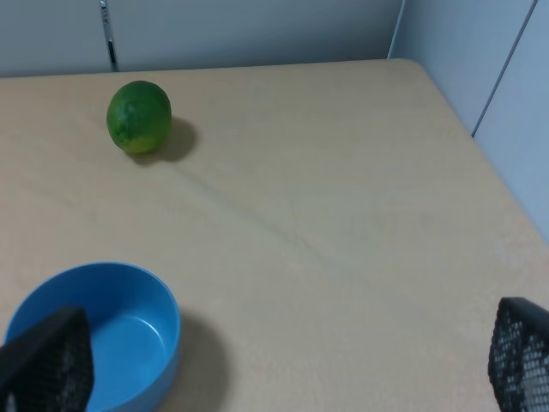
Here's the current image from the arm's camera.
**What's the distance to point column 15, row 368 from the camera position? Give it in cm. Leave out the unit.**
9.3

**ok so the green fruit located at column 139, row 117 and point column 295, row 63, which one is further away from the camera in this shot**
point column 295, row 63

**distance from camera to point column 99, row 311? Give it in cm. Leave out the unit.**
40.6

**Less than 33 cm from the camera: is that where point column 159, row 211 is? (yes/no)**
No.

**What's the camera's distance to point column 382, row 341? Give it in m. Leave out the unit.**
0.426

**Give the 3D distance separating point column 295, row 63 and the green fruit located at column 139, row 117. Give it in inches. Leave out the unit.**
10.4

